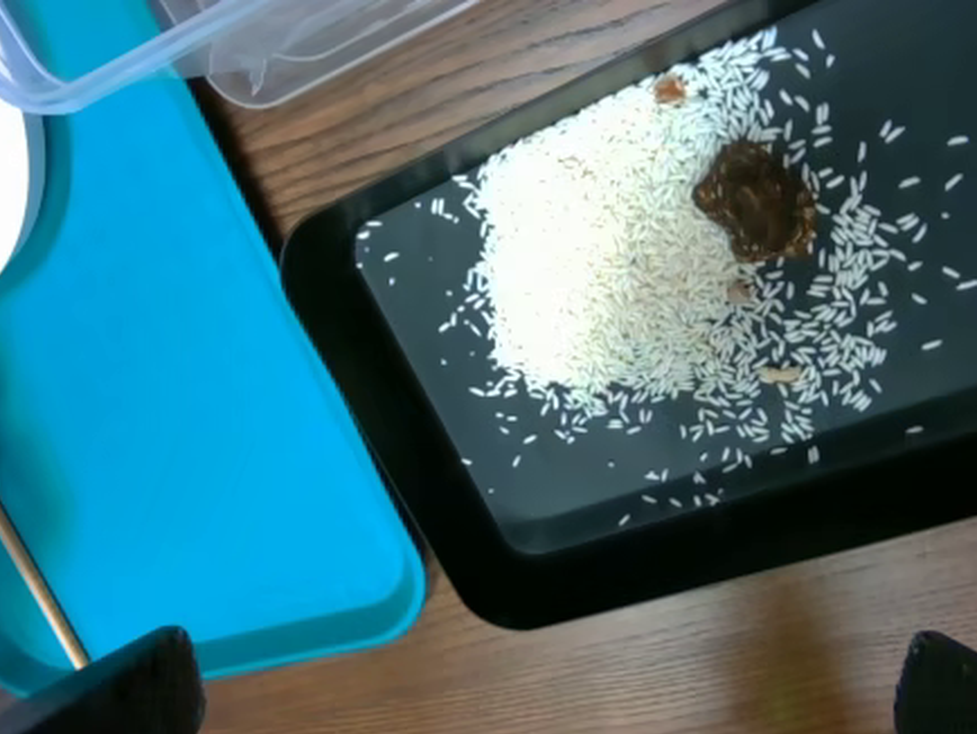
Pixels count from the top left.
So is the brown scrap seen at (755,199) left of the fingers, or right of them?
Right
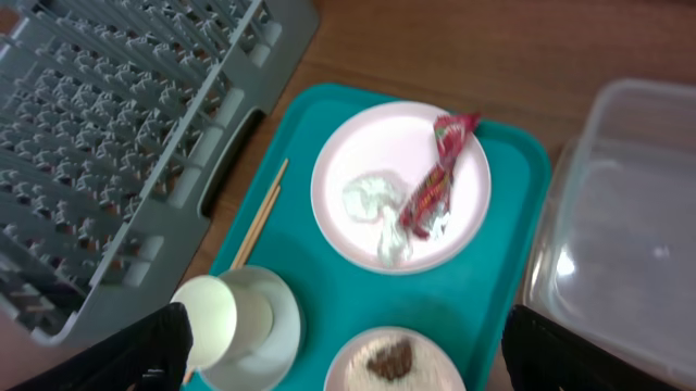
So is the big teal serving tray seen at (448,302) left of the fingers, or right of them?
Right
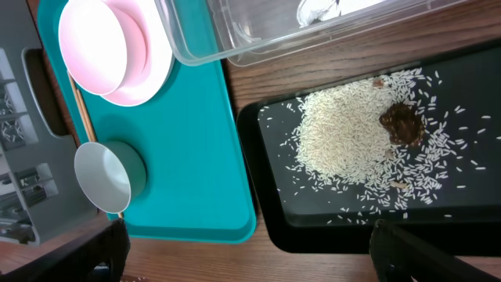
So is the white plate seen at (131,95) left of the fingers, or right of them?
Left
